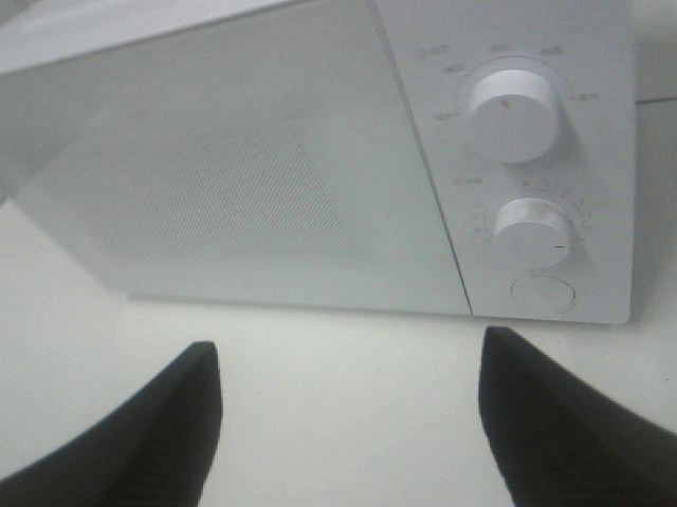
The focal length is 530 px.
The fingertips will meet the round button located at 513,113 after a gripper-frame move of 2.9 in right, 1.6 in up and 4.6 in forward.
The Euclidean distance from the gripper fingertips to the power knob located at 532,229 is 6.8 in.
